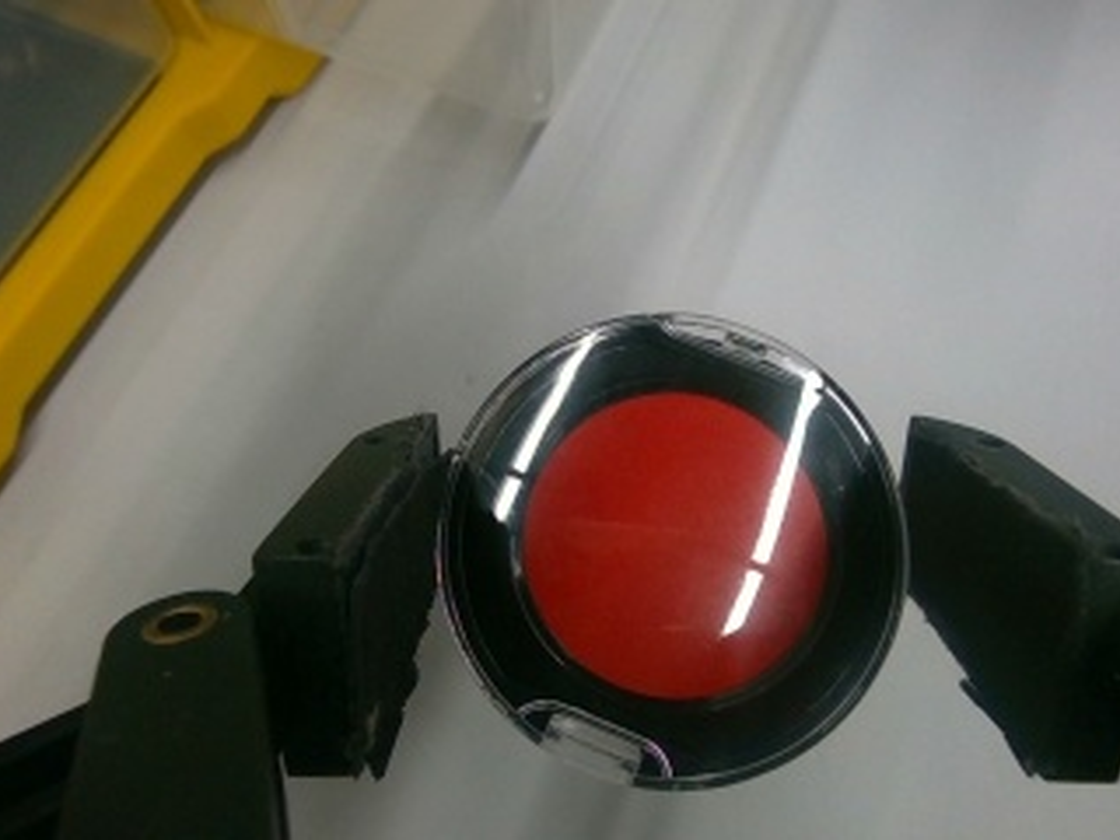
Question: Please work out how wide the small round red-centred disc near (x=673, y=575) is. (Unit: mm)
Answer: Somewhere near 35 mm.

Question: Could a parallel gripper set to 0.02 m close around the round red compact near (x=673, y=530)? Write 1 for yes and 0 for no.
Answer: 0

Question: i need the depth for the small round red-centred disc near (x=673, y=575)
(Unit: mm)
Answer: Depth: 86 mm.

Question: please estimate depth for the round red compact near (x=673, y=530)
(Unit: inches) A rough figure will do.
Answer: 3 in from the camera.

